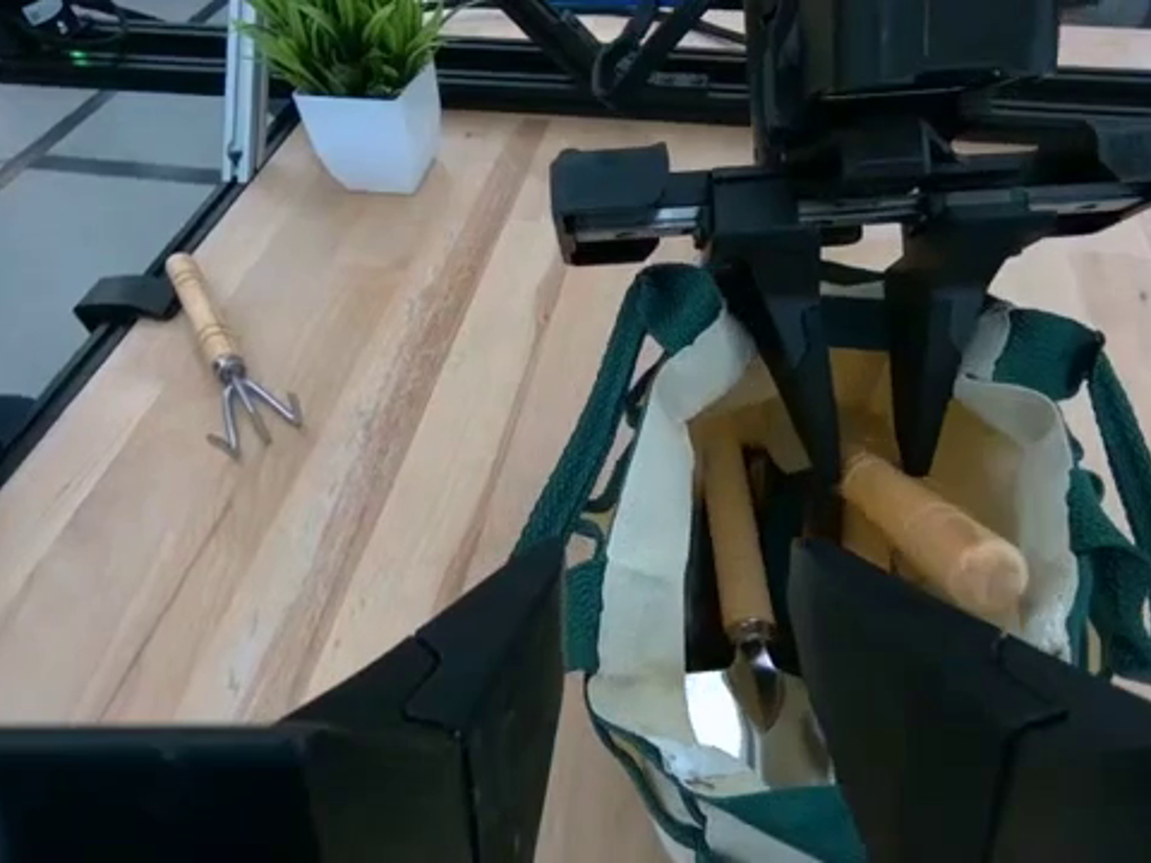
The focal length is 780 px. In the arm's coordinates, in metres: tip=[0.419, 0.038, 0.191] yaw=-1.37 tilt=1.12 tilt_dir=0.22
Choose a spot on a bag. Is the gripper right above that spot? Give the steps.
Bag: pixel (718, 806)
Spot straight below the gripper: (667, 742)
Gap right in the image: about 0.009 m
Gap up in the image: about -0.011 m
Image right, in the arm's axes = (cos(yaw), sin(yaw)) = (cos(-1.37), sin(-1.37)) = (0.199, -0.980)
Image up, in the arm's axes = (-sin(yaw), cos(yaw)) = (0.980, 0.199)
Move = gap right * image right + gap up * image up = 0.009 * (0.199, -0.980) + (-0.011) * (0.980, 0.199) = (-0.009, -0.011) m
Goal = tip + move = (0.419, 0.038) + (-0.009, -0.011) = (0.410, 0.027) m
Length of the move = sqrt((-0.009)^2 + (-0.011)^2) = 0.014 m
Lined up (within 0.02 m)? 0.014 < 0.02, so yes
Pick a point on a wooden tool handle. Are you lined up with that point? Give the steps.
Wooden tool handle: pixel (217, 339)
Spot straight below the gripper: (667, 742)
Gap right in the image: about -0.215 m
Gap up in the image: about 0.251 m
Image right, in the arm's axes = (cos(yaw), sin(yaw)) = (cos(-1.37), sin(-1.37)) = (0.199, -0.980)
Image up, in the arm's axes = (-sin(yaw), cos(yaw)) = (0.980, 0.199)
Move = gap right * image right + gap up * image up = -0.215 * (0.199, -0.980) + 0.251 * (0.980, 0.199) = (0.203, 0.261) m
Goal = tip + move = (0.419, 0.038) + (0.203, 0.261) = (0.622, 0.299) m
Length of the move = sqrt(0.203^2 + 0.261^2) = 0.331 m
Lined up (within 0.02 m)? 0.331 >= 0.02, so no
